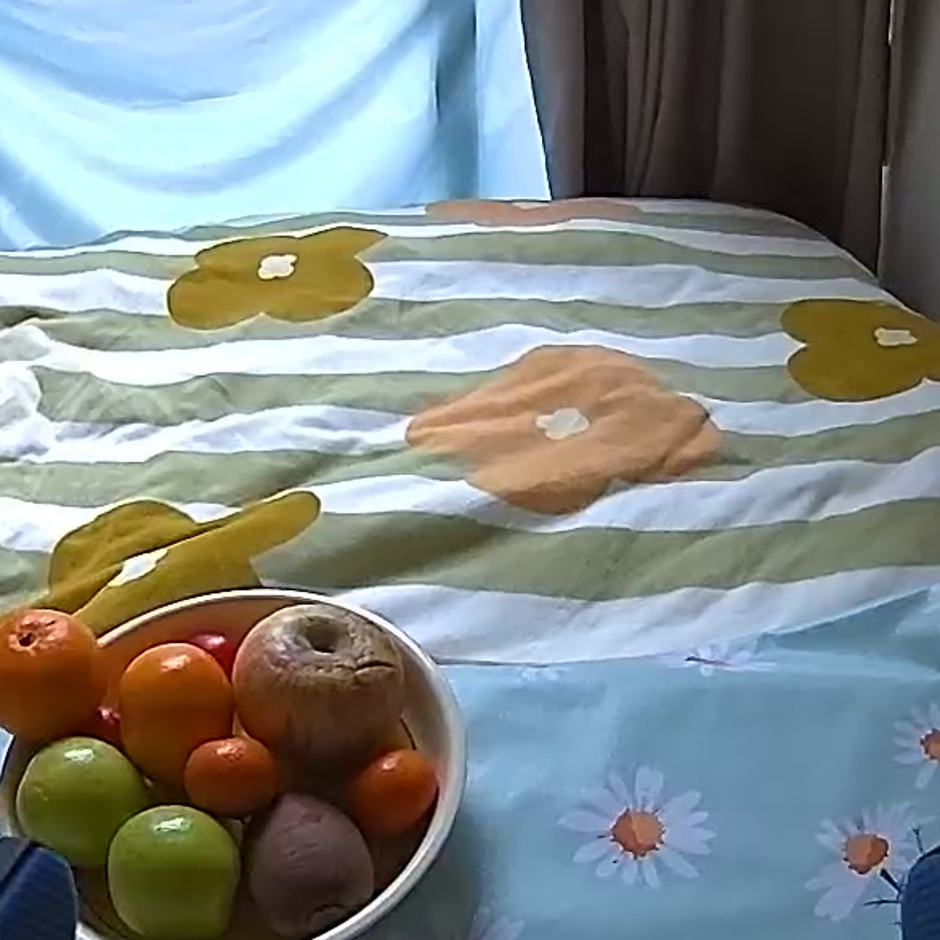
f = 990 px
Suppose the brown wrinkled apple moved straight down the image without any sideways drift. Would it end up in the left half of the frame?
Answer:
yes
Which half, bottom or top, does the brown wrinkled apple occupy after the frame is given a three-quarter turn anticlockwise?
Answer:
top
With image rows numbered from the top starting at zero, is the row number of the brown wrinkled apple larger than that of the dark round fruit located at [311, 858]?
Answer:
no
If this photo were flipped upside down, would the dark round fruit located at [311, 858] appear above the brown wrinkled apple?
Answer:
yes
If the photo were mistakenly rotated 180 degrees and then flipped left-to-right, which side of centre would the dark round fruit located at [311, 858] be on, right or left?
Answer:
left
